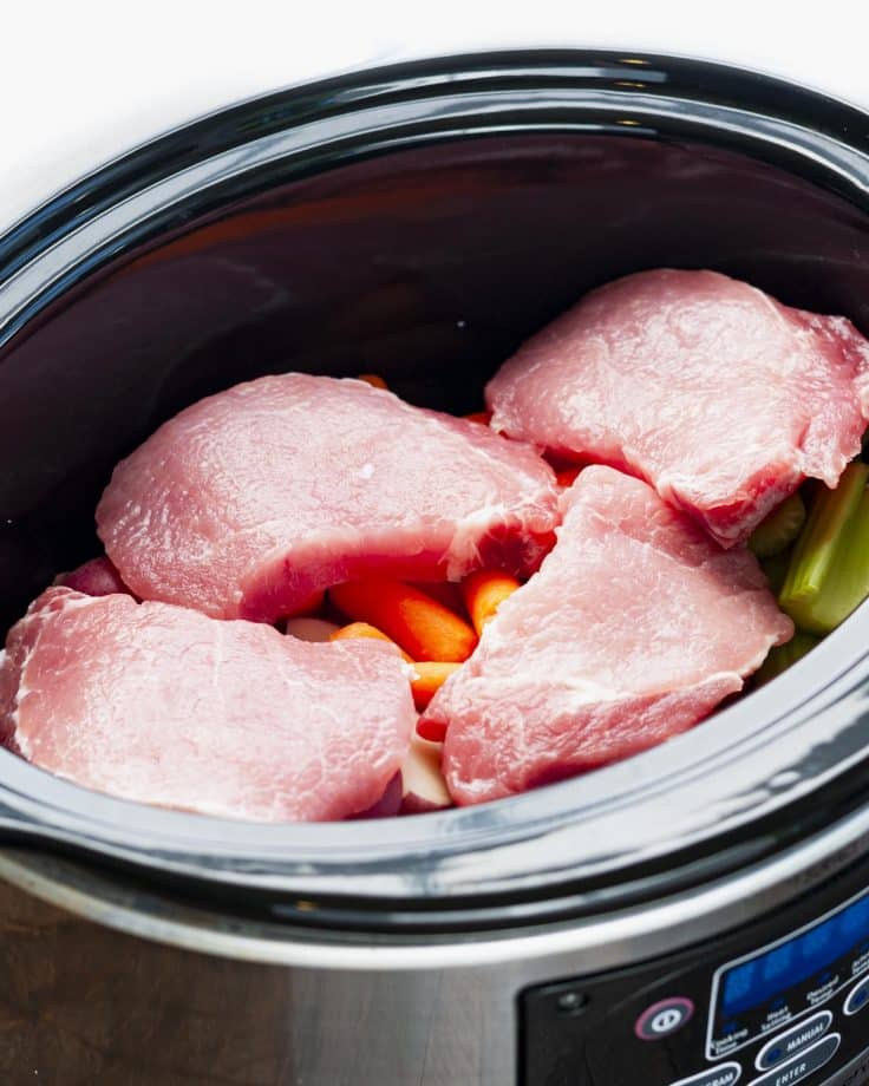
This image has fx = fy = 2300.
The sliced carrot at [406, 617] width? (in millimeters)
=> 14mm.
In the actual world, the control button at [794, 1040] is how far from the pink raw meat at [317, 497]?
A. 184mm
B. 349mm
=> A
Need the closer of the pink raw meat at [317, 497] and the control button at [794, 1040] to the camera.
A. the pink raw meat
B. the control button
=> B
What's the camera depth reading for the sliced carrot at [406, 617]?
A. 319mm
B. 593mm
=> B
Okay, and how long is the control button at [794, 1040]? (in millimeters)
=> 20mm.
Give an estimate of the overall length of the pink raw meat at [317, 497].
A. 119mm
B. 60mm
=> A
